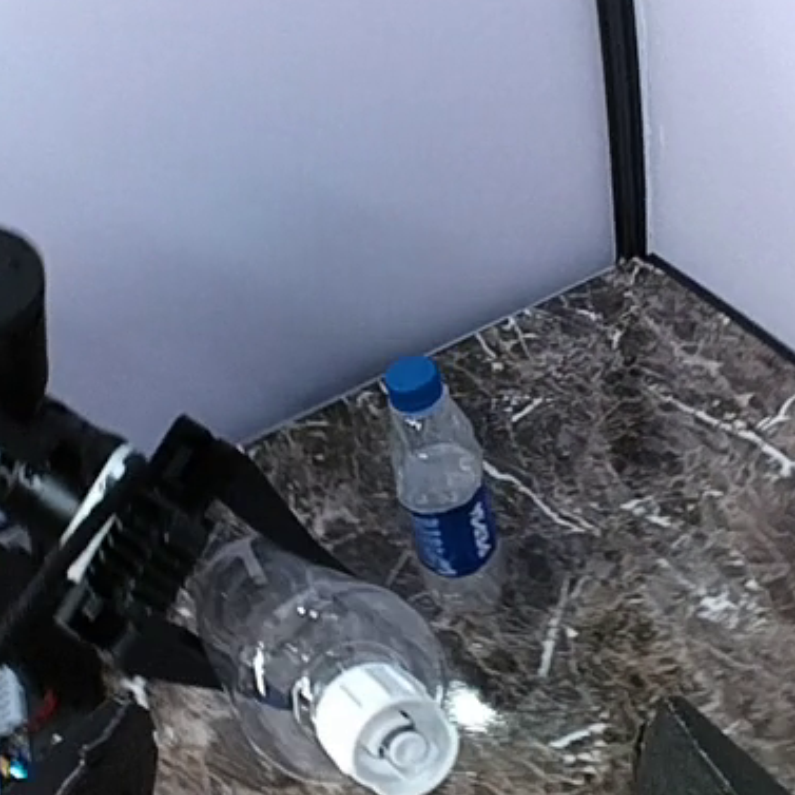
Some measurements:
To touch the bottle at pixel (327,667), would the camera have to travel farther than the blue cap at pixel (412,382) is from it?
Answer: No.
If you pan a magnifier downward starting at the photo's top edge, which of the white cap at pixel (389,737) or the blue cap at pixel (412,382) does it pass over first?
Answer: The blue cap.
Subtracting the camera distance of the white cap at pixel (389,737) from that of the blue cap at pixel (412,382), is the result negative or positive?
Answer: Positive.
